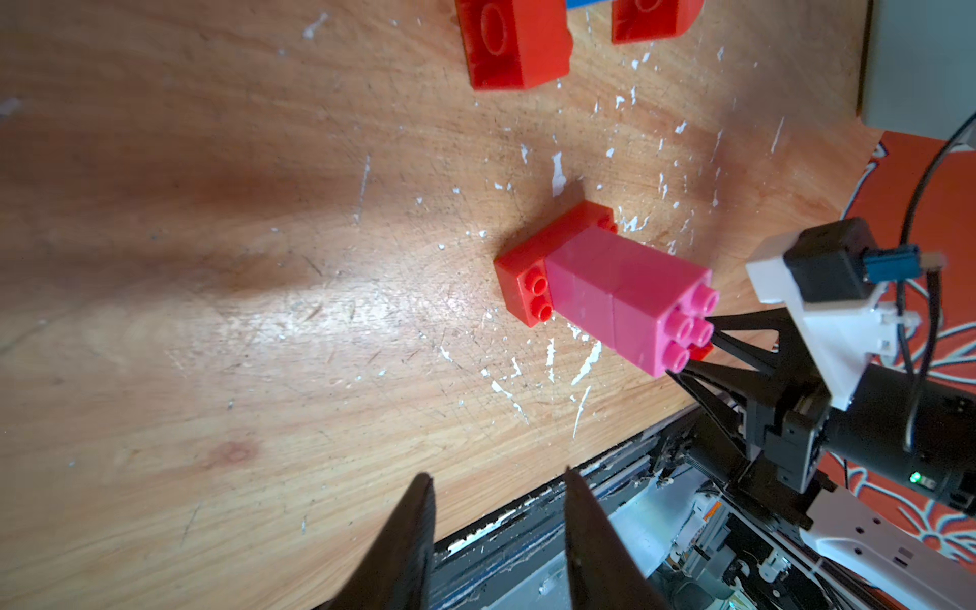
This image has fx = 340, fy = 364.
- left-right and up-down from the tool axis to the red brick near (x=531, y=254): 2 centimetres to the right, 3 centimetres up
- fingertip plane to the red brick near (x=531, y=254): 9 centimetres
